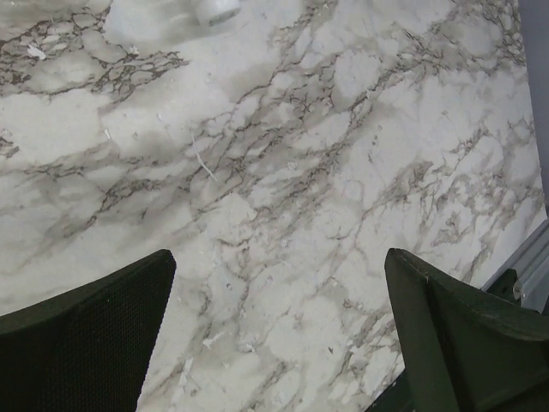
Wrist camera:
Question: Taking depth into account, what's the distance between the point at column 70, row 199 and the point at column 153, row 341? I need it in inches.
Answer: 5.6 in

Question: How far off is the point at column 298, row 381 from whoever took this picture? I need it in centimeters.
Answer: 33.9 cm

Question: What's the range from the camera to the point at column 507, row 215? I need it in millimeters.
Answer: 548 mm

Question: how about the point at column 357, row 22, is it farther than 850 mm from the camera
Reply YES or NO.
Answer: NO

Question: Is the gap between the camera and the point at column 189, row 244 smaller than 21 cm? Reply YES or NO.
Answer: NO

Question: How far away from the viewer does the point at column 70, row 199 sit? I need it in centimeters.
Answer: 23.6 cm

